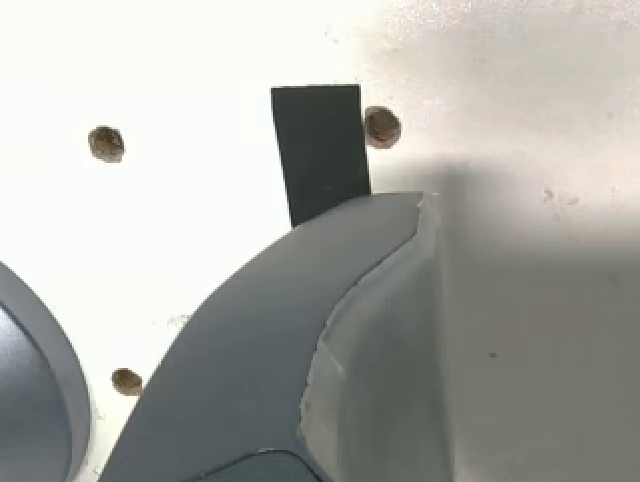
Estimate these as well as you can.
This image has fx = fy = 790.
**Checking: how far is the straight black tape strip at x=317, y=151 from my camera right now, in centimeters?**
18.0 centimeters

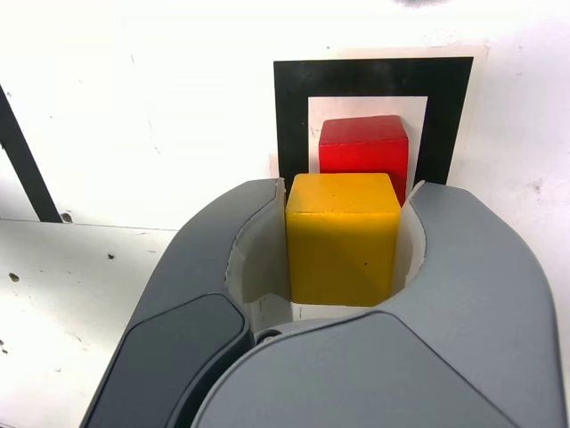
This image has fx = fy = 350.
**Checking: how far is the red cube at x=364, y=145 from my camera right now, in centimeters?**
15.3 centimeters

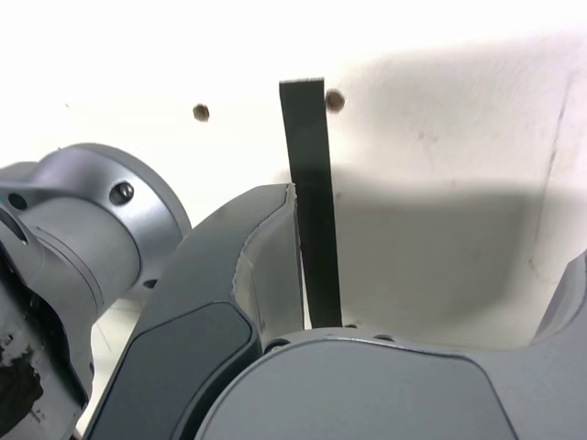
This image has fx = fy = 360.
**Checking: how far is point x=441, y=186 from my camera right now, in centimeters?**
16.2 centimeters

